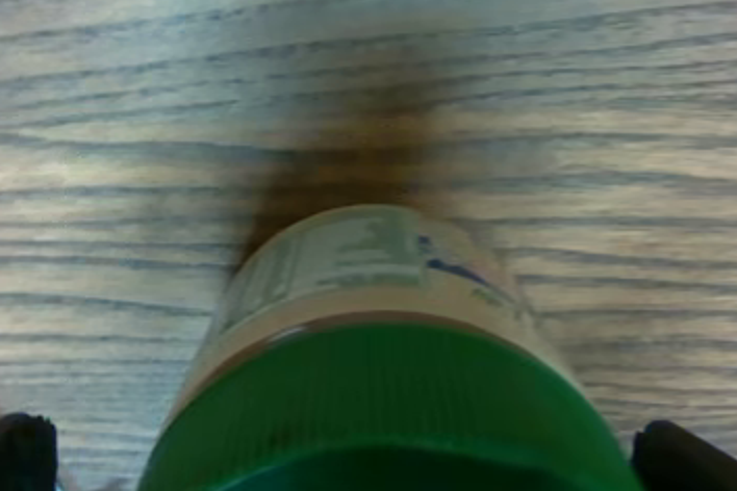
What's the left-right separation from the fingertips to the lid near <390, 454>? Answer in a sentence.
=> My estimate is 0.5 cm right.
